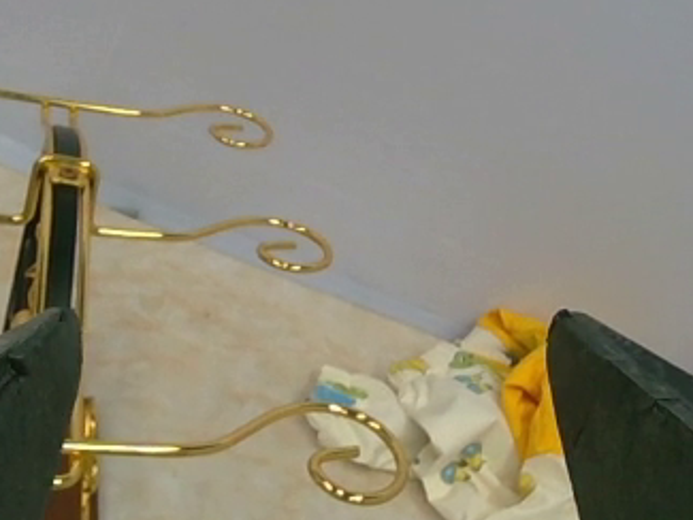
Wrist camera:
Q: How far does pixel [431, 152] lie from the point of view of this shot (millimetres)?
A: 729 mm
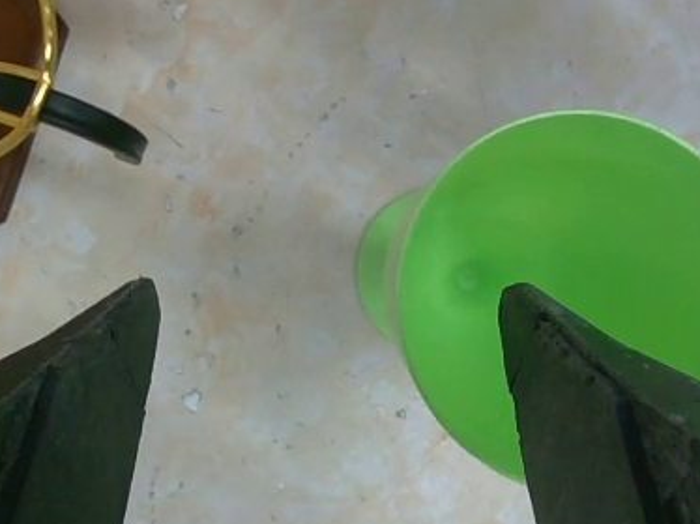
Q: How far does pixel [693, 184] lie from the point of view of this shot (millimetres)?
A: 165 mm
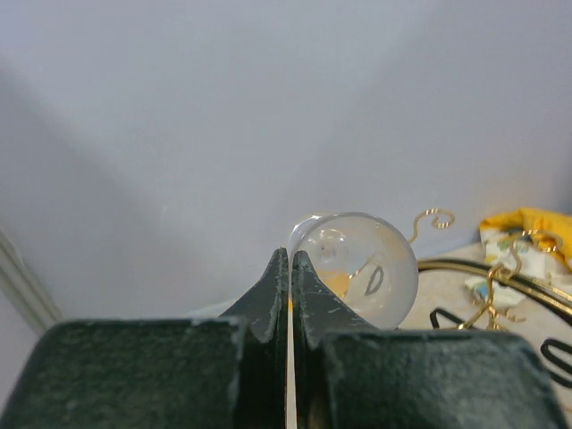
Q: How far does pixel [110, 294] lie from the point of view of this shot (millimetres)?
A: 657 mm
